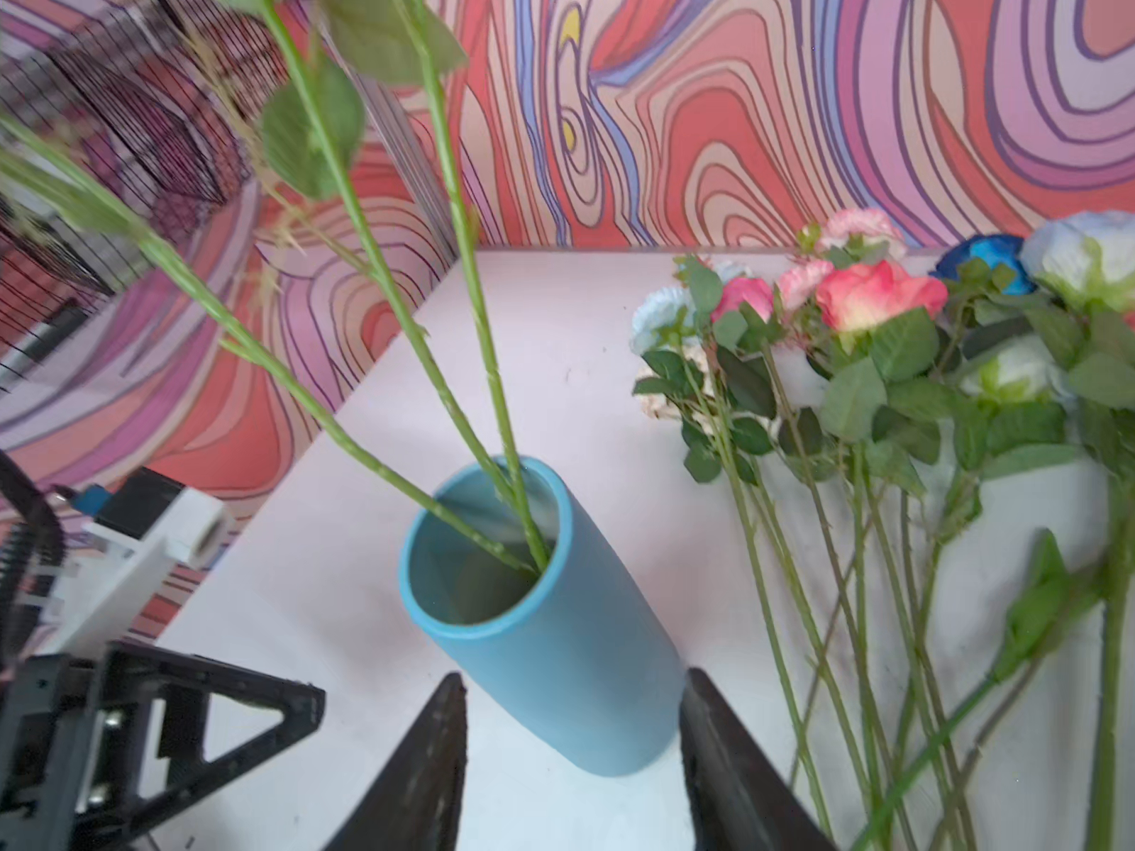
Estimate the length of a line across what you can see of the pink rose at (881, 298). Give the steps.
Actual size ≈ 4.1 cm
Edges: (875, 265), (886, 319)
Size in pixels = √((886 - 875)² + (319 - 265)²) = 55 px
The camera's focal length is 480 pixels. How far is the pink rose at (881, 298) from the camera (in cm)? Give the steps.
Depth = focal length · actual size / size in pixels = 480 · 4.1 / 55 = 35.8 cm
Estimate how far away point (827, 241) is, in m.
0.46
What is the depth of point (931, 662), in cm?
29.0
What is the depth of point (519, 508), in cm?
19.9
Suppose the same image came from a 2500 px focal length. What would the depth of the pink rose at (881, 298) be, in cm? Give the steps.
Depth = focal length · actual size / size in pixels = 2500 · 4.1 / 55 = 186.4 cm
